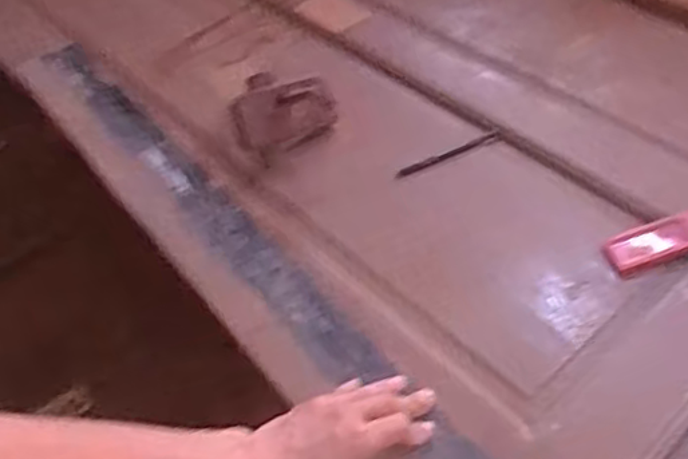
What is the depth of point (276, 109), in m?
0.91
